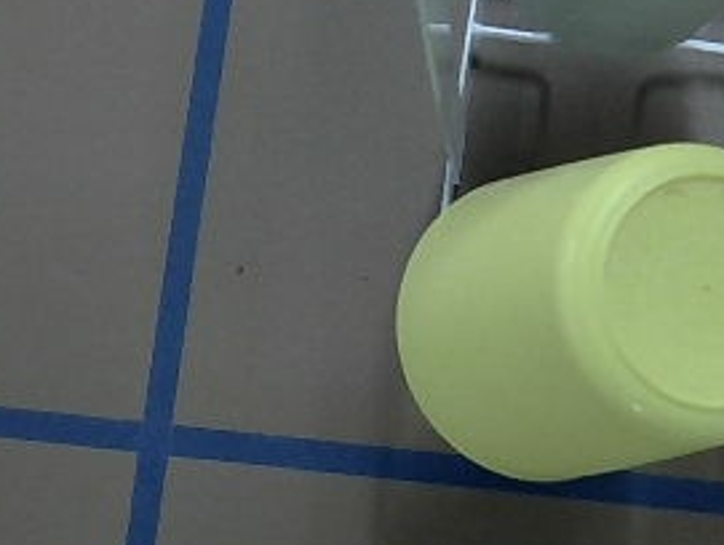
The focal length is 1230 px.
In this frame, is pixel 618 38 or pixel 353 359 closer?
pixel 618 38

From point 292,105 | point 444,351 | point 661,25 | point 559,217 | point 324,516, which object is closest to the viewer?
point 559,217

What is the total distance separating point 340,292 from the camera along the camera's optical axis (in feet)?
1.304

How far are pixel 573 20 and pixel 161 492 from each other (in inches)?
7.75

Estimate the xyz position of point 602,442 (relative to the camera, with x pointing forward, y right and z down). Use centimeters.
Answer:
(24.5, 4.8, 3.4)

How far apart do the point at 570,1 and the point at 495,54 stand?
11.0cm

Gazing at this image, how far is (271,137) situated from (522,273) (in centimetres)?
18.6

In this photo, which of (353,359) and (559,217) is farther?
(353,359)

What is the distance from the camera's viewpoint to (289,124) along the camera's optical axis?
41.0cm

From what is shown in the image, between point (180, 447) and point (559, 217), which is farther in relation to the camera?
point (180, 447)

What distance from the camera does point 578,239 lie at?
0.750ft

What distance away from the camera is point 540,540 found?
0.375 meters

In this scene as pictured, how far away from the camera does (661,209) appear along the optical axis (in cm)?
23.0

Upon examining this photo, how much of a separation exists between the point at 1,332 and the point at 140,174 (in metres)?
0.070

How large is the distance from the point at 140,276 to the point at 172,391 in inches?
1.57

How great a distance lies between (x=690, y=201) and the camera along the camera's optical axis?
0.231 m

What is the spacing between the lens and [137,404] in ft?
1.310

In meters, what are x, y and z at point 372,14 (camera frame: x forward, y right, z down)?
(0.414, 0.004, -0.086)

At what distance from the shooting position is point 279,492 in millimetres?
388

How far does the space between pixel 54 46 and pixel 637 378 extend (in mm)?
274

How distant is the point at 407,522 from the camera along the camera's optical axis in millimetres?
381

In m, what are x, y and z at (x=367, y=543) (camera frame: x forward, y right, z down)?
(0.381, 0.002, 0.084)

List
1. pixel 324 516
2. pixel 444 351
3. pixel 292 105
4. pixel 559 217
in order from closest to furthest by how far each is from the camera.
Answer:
pixel 559 217, pixel 444 351, pixel 324 516, pixel 292 105
